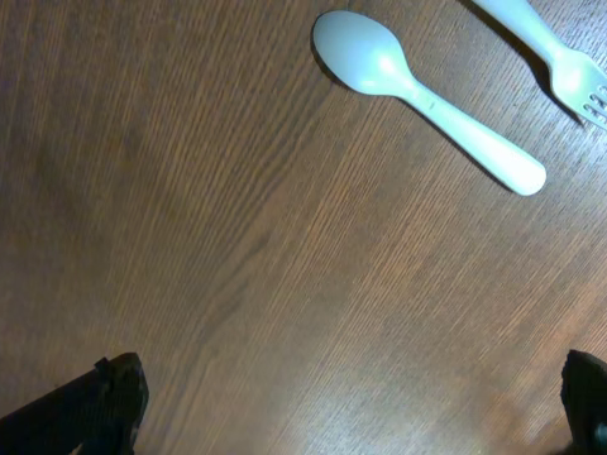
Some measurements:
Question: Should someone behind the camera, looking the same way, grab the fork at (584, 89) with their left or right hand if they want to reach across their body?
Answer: left

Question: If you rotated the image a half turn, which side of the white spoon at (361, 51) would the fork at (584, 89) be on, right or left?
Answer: left

